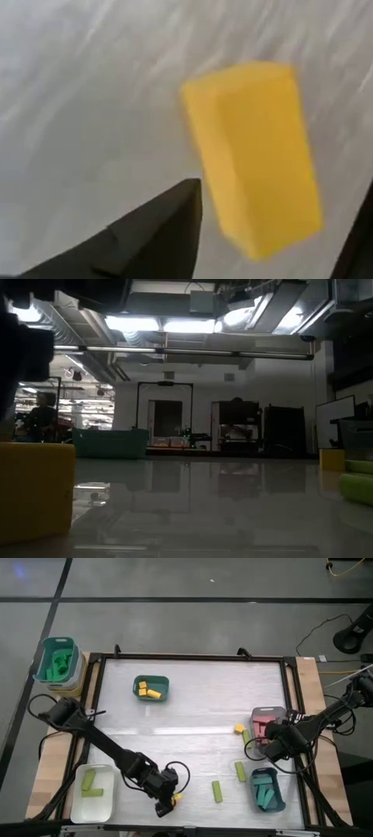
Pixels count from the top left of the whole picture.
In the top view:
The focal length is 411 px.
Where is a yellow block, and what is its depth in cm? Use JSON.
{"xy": [254, 157], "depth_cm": 13.0}
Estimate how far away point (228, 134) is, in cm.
12.5
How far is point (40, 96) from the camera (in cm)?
12.7
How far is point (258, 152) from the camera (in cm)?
13.1
